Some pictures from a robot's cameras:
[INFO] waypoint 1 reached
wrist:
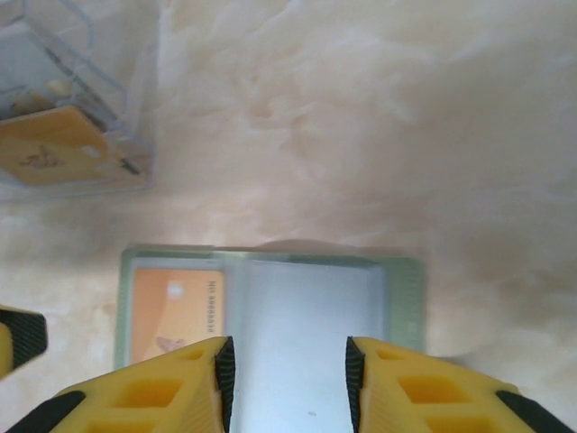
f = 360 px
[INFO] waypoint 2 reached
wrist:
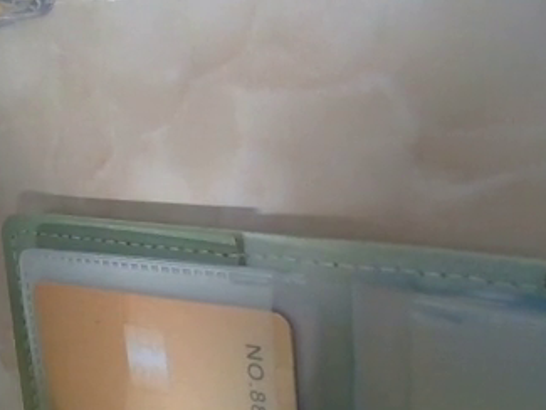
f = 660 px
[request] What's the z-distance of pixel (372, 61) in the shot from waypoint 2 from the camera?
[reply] About 8.5 centimeters.
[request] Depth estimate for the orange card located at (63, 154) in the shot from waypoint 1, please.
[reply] Close to 18.9 centimeters.
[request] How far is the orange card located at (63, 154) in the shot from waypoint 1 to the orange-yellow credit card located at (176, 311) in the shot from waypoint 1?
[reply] Best guess: 10.4 centimeters.
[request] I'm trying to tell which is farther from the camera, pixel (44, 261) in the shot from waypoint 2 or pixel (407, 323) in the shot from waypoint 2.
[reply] Pixel (44, 261) in the shot from waypoint 2 is deeper.
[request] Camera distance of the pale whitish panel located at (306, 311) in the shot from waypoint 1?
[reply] 15.7 centimeters, roughly.
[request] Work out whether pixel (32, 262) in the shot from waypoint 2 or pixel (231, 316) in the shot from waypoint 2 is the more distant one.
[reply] Pixel (32, 262) in the shot from waypoint 2 is further.
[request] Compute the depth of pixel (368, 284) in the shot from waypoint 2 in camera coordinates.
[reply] 8.4 centimeters.
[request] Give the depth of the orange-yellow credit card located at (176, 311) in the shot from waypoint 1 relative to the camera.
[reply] About 18.3 centimeters from the camera.
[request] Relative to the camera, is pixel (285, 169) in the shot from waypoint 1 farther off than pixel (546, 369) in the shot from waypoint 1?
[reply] Yes.
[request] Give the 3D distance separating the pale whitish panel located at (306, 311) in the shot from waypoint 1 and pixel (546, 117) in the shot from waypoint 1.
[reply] Approximately 12.4 centimeters.
